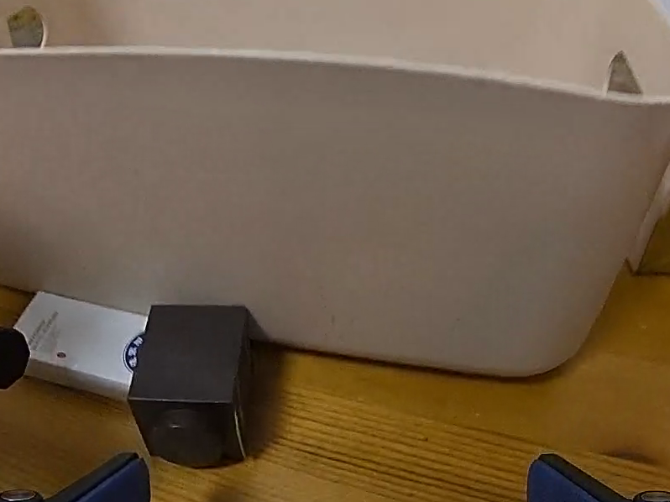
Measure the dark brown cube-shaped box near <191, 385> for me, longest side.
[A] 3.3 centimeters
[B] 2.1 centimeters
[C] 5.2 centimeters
C
